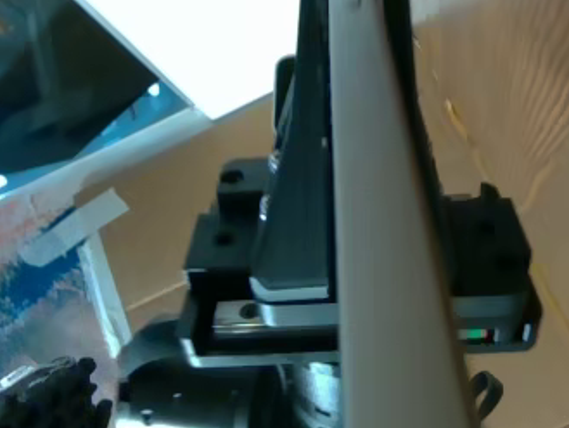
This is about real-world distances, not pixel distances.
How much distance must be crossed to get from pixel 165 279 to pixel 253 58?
1.140 feet

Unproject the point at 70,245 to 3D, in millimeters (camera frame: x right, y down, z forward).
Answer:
(-325, 46, 909)

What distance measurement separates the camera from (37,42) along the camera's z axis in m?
0.707

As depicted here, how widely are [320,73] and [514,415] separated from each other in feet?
2.324

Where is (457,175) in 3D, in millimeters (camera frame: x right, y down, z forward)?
(244, -53, 767)

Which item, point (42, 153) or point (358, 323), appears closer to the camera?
point (358, 323)

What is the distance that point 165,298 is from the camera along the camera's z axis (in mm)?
851

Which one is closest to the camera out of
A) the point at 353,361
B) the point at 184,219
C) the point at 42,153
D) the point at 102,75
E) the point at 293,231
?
the point at 353,361

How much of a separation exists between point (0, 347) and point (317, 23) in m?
0.924

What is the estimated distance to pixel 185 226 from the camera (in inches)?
34.12

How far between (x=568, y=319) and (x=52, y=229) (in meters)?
0.762

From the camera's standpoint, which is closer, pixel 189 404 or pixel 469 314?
pixel 469 314

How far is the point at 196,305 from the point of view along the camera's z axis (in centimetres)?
16.6

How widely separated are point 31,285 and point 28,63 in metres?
0.349

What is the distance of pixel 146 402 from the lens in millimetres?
231

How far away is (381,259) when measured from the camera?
68mm

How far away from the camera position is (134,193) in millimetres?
899

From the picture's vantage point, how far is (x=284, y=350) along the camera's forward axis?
6.01 inches

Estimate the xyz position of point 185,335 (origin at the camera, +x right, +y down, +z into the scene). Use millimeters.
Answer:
(-26, 33, 159)

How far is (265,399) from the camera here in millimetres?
221

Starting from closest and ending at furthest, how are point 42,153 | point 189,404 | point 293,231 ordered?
point 293,231, point 189,404, point 42,153

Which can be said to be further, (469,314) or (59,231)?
(59,231)

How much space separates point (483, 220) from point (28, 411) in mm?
130
